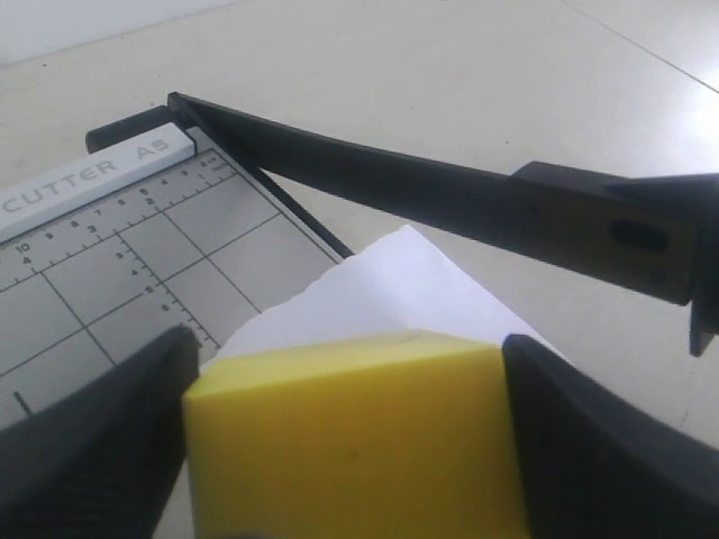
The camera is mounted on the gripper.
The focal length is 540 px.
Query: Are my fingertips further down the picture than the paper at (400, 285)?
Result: yes
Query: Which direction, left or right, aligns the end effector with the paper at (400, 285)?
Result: right
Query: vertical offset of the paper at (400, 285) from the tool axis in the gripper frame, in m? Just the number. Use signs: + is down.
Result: 0.026
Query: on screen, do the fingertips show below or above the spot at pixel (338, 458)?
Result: above
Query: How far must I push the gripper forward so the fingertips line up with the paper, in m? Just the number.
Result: 0.102
